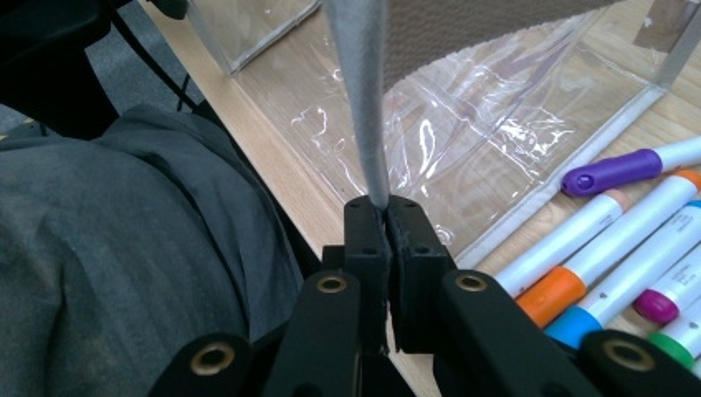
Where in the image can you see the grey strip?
(364, 106)

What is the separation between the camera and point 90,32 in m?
0.365

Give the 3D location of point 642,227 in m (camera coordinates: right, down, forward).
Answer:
(0.146, 0.014, 0.177)

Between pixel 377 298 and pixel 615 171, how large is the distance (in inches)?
7.07

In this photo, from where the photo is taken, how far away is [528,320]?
60mm

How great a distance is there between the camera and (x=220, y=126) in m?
0.322

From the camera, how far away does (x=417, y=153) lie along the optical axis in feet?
0.766

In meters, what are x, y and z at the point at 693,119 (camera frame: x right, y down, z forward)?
(0.203, -0.047, 0.210)

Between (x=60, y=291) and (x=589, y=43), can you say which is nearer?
(x=60, y=291)

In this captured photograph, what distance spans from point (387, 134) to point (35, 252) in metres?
0.203

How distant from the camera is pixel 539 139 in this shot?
222 millimetres

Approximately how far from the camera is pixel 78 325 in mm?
160

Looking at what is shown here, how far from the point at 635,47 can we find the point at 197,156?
0.323 m

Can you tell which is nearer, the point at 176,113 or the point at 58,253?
the point at 58,253

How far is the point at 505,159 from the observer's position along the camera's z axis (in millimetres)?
220

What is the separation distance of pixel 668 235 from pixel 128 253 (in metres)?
0.279

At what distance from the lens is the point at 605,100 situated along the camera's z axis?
22.5 centimetres

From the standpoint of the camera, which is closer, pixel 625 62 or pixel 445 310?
pixel 445 310
